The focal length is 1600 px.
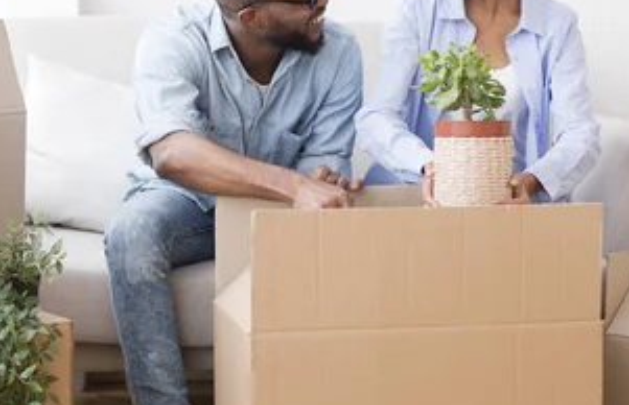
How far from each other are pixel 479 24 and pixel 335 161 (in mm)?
329

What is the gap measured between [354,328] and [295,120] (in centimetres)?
66

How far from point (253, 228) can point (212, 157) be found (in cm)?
41

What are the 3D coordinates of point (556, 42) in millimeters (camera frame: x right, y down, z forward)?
(392, -259, 2608)

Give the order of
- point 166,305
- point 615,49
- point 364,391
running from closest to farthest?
point 364,391
point 166,305
point 615,49

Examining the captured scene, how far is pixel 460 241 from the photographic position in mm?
2087

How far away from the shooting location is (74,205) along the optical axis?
288 centimetres

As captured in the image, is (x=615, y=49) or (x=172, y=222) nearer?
(x=172, y=222)

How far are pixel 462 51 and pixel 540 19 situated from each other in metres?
0.42

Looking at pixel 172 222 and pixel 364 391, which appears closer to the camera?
pixel 364 391

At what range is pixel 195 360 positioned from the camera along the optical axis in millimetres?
2578

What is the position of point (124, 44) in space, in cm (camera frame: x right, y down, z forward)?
(-37, -31, 309)

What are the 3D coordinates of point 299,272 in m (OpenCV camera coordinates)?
(-0.02, 0.09, 2.06)

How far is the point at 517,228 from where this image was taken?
83.0 inches

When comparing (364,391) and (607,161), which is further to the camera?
(607,161)

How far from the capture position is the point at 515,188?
7.73ft

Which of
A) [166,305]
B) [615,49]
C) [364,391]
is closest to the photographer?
[364,391]

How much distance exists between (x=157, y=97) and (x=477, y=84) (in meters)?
0.58

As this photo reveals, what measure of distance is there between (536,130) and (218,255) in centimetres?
63

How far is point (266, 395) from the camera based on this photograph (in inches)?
81.7

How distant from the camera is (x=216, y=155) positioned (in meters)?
2.42

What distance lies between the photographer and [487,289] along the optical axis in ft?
6.91

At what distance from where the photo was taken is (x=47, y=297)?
8.51 feet
